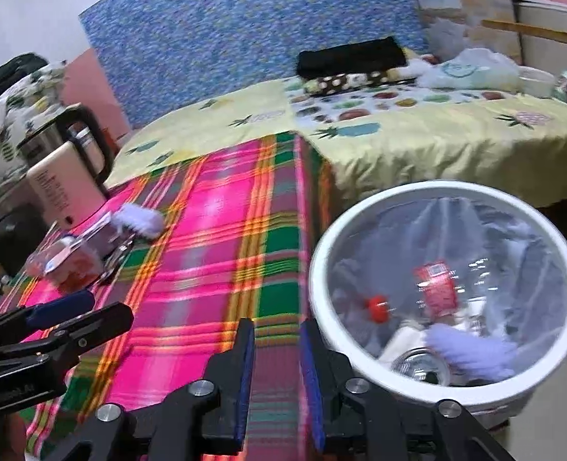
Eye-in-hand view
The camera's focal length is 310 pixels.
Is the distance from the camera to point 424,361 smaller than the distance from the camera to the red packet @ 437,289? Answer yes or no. yes
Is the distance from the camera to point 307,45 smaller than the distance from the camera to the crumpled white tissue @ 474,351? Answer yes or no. no
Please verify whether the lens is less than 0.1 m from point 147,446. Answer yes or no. yes
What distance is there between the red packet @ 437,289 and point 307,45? about 53.9 in
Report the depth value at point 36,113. about 33.9 in
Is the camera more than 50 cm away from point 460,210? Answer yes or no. no
